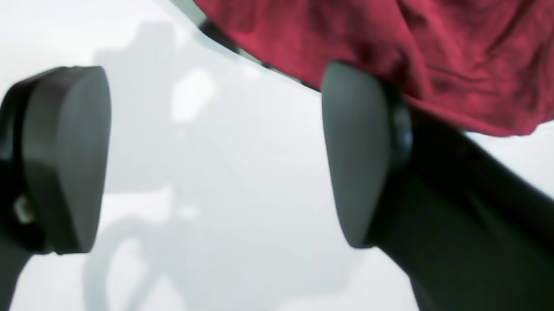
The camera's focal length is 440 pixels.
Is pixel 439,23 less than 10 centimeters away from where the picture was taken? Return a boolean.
false
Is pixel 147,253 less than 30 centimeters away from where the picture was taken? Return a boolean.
true
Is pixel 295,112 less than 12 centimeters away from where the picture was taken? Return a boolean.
false
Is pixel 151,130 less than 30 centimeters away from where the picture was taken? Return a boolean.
true
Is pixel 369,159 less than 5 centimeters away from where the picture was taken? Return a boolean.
false
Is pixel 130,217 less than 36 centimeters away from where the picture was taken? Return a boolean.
true
